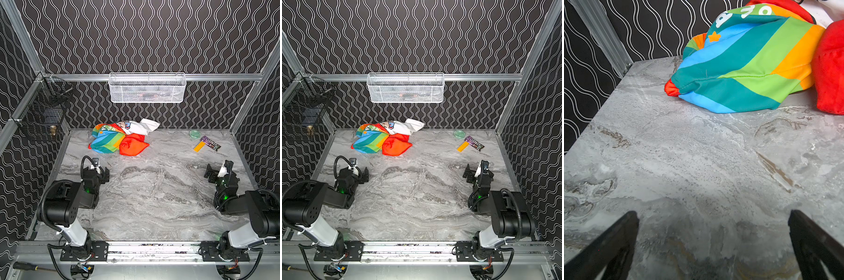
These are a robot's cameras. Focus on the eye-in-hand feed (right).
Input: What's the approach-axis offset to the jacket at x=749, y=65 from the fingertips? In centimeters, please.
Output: About 17.9 centimeters along the axis.
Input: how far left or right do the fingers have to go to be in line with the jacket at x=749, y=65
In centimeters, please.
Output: For the jacket at x=749, y=65: 5.2 centimeters to the right.
